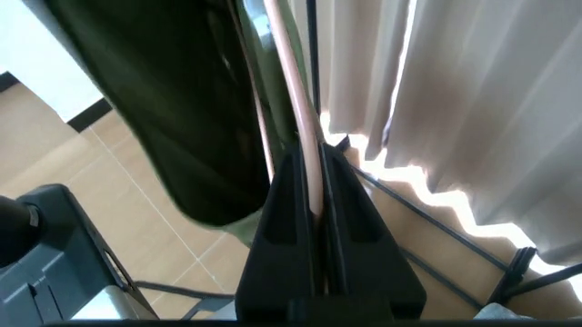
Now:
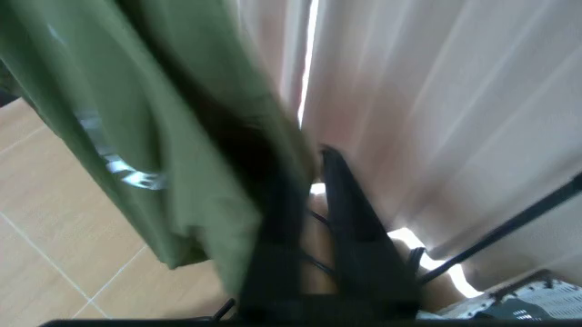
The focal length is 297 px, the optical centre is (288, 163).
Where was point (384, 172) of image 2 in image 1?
[489, 160]
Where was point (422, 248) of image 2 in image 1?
[533, 248]
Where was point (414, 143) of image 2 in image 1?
[532, 129]
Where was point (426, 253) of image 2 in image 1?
[537, 255]
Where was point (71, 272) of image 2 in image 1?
[183, 235]
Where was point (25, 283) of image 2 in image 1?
[152, 239]
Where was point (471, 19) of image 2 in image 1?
out of view
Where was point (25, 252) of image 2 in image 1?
[151, 215]
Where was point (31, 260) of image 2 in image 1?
[155, 221]
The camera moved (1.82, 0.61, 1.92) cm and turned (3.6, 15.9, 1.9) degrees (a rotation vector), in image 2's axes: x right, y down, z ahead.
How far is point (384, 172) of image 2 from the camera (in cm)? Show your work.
Match in image 1: (489, 160)
Lens distortion: small
With the camera's turn undone = (489, 160) rotated by (-3.6, -15.9, -1.9) degrees = (386, 173)
Shift in x = 386 - 384 = 2 px, too small to triangulate
Depth by eye ≈ 89.8 cm
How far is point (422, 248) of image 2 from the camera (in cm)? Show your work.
Match in image 1: (533, 248)
Lens distortion: small
With the camera's turn undone = (533, 248) rotated by (-3.6, -15.9, -1.9) degrees = (423, 247)
Shift in x = 423 - 422 = 1 px, too small to triangulate
Depth by eye ≈ 106.0 cm
